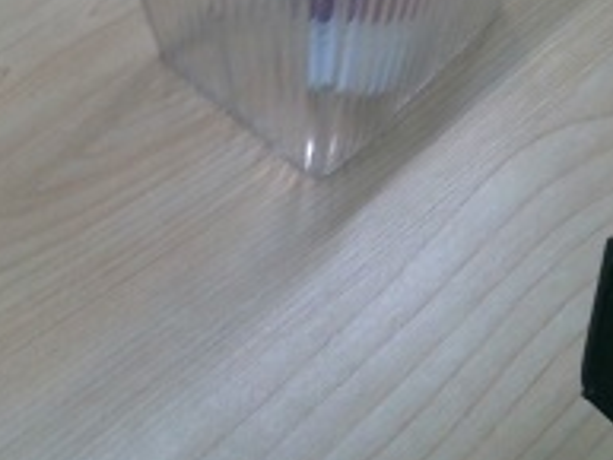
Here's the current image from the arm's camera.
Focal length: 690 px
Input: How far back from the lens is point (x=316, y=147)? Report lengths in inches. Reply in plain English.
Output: It's about 8.2 inches away.
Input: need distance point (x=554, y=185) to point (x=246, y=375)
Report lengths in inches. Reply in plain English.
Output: The distance is about 4.4 inches.
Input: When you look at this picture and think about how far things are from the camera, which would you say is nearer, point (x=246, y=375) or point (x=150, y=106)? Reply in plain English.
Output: Point (x=246, y=375).
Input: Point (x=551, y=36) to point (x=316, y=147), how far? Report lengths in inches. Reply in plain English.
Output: Around 3.9 inches.
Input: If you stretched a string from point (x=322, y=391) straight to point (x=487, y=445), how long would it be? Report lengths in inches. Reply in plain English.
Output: They're about 1.8 inches apart.
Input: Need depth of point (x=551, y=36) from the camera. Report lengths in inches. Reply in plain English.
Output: Point (x=551, y=36) sits about 9.9 inches away.
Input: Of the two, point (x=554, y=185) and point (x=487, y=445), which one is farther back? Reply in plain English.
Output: Point (x=554, y=185).
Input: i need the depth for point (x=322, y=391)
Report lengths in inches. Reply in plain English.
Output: I'd estimate 7.8 inches.
